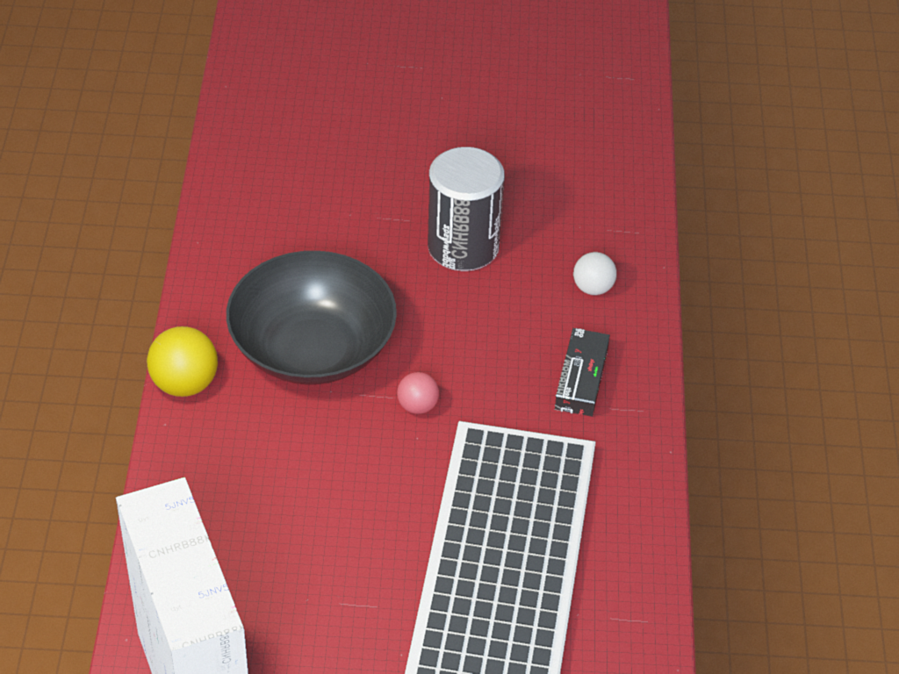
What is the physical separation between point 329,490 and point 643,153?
0.561m

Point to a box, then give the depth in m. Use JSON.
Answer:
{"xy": [582, 372], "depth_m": 1.927}

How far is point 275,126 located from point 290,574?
1.925ft

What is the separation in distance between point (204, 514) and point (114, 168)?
1.281 metres

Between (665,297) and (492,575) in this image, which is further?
(665,297)

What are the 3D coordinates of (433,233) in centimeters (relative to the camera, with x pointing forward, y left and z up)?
(202.2, 1.6, 10.4)

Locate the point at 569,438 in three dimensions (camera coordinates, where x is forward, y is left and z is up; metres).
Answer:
(1.884, -0.113, -0.095)

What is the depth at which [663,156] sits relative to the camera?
216.2 centimetres

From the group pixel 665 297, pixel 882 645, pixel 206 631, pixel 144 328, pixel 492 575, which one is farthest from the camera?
pixel 144 328

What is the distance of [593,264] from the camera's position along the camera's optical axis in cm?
199.6

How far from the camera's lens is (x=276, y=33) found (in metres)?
2.277

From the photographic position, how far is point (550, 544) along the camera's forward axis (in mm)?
1803

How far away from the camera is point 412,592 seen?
1.782 metres

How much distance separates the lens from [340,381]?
76.40 inches

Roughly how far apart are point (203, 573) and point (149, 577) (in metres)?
0.041

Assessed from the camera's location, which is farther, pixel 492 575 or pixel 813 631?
pixel 813 631

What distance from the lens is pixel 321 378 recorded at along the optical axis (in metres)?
1.881

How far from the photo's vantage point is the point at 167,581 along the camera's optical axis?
5.062ft
